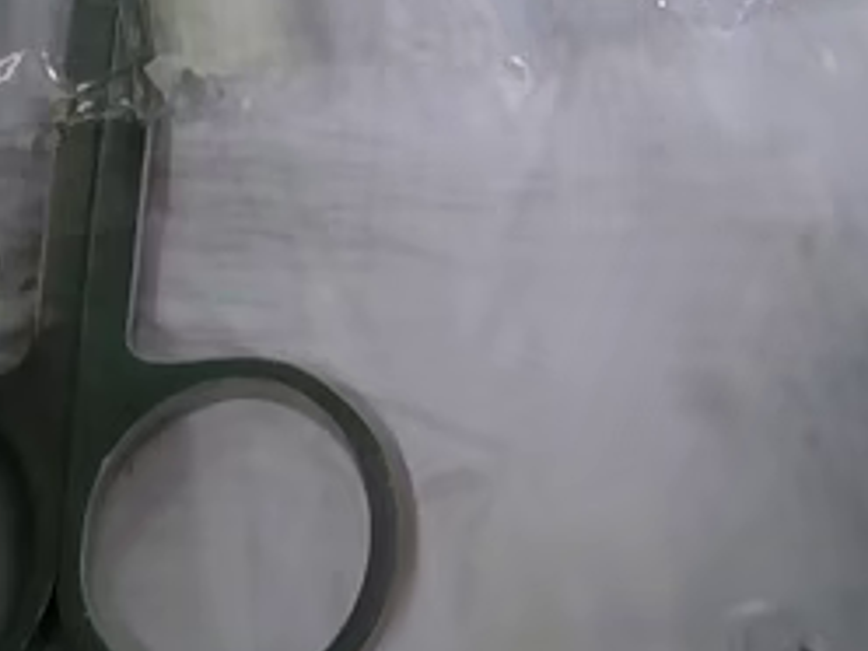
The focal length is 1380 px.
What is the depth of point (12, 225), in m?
0.11
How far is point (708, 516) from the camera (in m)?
0.10
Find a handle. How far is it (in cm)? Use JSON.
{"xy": [155, 397], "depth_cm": 10.1}
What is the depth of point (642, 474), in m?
0.10
